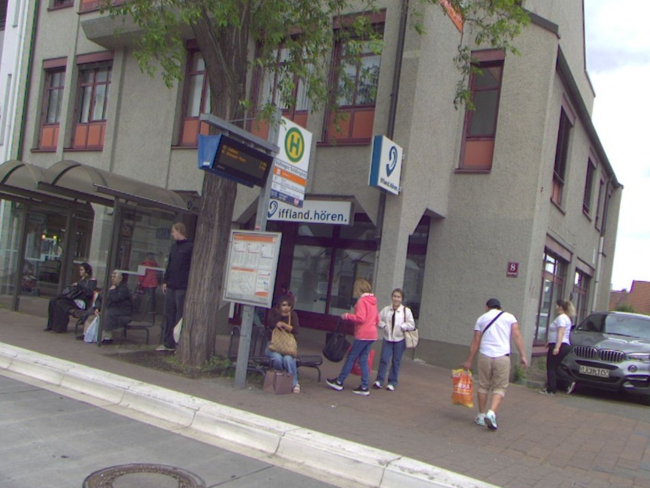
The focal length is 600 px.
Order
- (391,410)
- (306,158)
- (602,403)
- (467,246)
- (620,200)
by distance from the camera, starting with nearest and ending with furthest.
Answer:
(391,410) < (306,158) < (602,403) < (467,246) < (620,200)

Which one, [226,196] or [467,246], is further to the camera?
[467,246]

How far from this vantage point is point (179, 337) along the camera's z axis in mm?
9360

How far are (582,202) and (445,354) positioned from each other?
8276 mm

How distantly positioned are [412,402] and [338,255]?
8.82m

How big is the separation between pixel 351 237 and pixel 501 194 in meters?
6.02

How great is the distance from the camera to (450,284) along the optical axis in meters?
12.5

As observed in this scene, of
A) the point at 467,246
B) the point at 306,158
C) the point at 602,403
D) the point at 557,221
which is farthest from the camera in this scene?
the point at 557,221

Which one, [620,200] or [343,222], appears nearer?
[343,222]

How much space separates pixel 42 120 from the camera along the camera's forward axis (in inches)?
677

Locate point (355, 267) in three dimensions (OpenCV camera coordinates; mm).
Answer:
(860, 634, 16804)

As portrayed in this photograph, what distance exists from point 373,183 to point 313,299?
20.6 ft

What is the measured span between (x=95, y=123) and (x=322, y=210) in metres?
7.59

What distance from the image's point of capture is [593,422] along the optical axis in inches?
332

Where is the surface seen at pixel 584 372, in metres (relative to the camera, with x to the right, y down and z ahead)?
(4.81, 2.29, 11.04)

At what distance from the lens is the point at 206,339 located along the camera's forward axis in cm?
865

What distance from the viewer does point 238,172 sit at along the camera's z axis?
23.1ft

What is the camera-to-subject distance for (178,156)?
45.9 feet

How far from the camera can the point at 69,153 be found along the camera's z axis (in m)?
16.1

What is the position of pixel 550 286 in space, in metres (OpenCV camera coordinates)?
(6.73, 1.23, 18.00)

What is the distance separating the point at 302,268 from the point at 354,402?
797 cm

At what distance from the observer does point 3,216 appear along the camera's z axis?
17198 millimetres

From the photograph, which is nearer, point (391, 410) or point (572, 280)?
point (391, 410)
